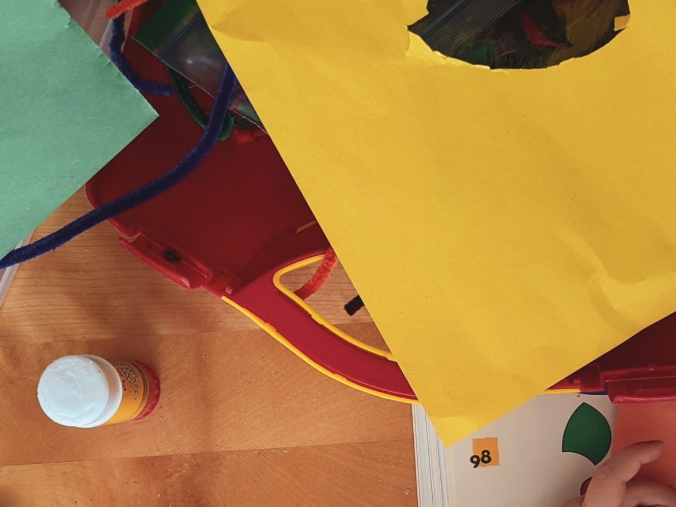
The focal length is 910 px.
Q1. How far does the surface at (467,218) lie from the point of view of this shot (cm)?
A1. Roughly 37.4 centimetres

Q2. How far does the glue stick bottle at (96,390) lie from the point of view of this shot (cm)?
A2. Roughly 48.9 centimetres

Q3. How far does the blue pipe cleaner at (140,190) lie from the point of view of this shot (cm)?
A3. Roughly 43.9 centimetres

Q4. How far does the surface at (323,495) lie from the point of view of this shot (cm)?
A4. Roughly 55.7 centimetres

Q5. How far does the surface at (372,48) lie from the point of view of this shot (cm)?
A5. Roughly 35.9 centimetres

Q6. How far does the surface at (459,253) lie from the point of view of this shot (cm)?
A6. Roughly 37.9 centimetres

